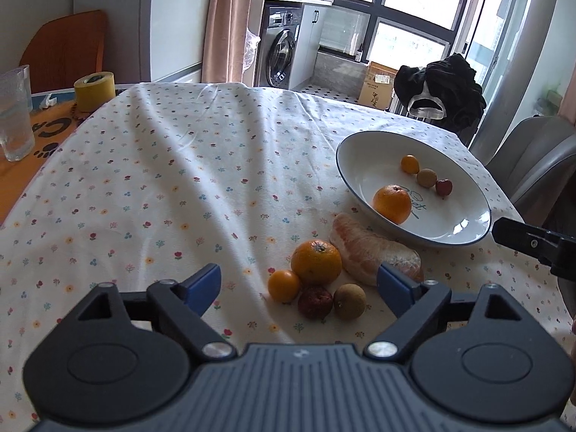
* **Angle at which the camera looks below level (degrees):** 45
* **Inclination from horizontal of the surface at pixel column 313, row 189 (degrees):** 0
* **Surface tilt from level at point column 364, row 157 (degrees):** 38
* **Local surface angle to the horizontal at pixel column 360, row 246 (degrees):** 18
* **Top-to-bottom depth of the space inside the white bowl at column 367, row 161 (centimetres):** 3.3
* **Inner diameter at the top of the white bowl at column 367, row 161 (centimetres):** 19.4
